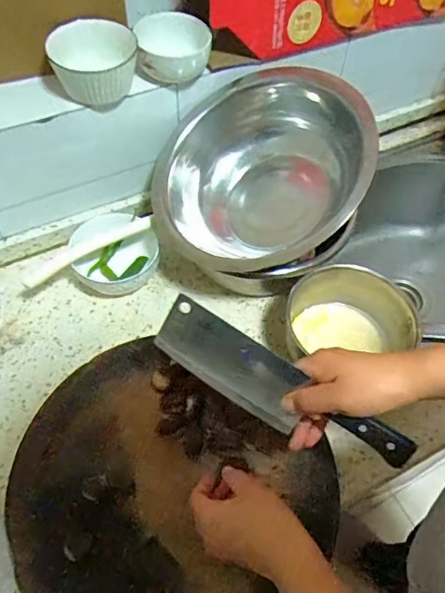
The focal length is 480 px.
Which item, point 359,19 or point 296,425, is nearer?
point 296,425

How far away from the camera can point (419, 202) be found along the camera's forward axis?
104.7 centimetres

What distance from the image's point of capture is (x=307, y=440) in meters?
0.51

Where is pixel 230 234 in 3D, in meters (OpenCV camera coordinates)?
(0.012, -0.094, 0.733)

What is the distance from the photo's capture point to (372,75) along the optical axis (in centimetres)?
90.7

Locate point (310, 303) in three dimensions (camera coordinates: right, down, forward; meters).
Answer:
(0.129, 0.010, 0.708)

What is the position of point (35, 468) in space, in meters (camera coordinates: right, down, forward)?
(-0.206, 0.190, 0.530)

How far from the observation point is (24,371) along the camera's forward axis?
2.137 ft

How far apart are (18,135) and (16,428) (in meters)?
0.38

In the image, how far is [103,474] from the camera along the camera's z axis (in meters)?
0.54

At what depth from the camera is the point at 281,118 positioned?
70.4 cm

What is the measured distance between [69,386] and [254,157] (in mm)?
429

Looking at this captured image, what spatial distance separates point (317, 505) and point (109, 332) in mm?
360

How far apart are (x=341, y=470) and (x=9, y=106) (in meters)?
0.63

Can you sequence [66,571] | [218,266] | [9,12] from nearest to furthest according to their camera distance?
[66,571], [218,266], [9,12]

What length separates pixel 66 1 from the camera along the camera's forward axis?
0.67m

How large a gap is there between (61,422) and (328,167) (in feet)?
1.63

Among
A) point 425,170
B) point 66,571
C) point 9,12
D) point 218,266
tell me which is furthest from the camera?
point 425,170

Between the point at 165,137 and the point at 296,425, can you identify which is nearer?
the point at 296,425

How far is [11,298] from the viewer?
0.71 meters

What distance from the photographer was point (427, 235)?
107.7cm

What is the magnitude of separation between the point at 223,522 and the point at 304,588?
0.10 m

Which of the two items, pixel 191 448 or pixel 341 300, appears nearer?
pixel 191 448
